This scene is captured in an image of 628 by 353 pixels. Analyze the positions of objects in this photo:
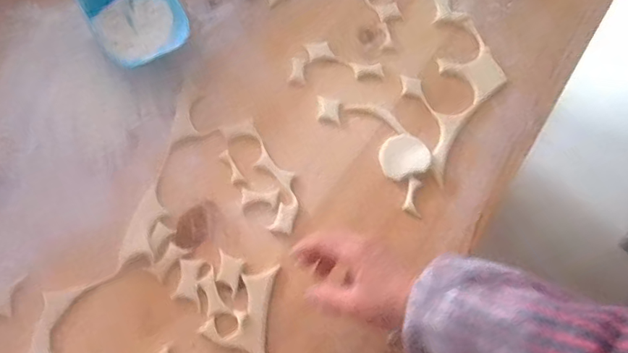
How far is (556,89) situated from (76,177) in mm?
644

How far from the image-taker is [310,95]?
2.079 ft

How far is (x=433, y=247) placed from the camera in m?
0.57

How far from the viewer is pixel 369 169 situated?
23.56 inches

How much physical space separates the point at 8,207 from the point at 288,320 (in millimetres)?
341

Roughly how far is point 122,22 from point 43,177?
0.24 metres

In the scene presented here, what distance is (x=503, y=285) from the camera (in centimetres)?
39.0

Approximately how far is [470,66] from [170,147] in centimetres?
42.6

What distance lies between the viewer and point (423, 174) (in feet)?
1.96

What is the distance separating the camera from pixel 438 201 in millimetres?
592

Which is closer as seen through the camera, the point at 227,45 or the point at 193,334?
the point at 193,334

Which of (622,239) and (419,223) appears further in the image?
(622,239)

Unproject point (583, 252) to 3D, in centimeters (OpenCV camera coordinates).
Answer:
(74.6, 20.7, 140.5)

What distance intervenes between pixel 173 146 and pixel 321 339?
0.940 feet

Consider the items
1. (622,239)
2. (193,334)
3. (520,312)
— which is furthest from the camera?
(622,239)

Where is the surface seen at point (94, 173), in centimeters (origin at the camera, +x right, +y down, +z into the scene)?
(-26.4, -0.3, 55.6)

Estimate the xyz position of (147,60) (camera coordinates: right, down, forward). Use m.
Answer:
(-0.207, -0.144, 0.571)

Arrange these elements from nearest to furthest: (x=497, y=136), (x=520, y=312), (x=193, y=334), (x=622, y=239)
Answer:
(x=520, y=312), (x=193, y=334), (x=497, y=136), (x=622, y=239)

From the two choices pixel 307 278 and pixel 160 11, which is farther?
pixel 160 11

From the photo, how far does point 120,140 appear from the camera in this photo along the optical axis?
0.58 metres

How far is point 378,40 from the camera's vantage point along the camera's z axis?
2.244 ft

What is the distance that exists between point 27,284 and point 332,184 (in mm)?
355

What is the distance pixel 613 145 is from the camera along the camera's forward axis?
166.8cm
